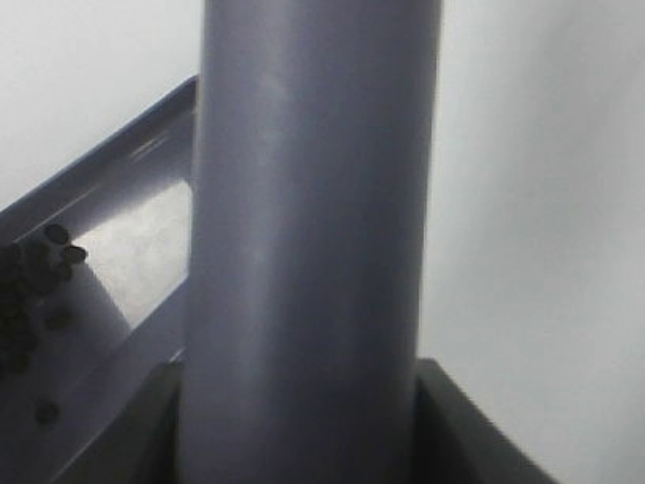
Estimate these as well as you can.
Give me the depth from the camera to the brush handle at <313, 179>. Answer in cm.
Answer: 9.4
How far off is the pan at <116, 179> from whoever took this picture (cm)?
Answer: 36.6
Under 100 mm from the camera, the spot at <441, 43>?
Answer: nope
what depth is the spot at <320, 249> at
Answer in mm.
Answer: 94
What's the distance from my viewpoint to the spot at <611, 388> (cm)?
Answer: 31.7
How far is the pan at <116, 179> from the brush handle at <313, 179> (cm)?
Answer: 29.0
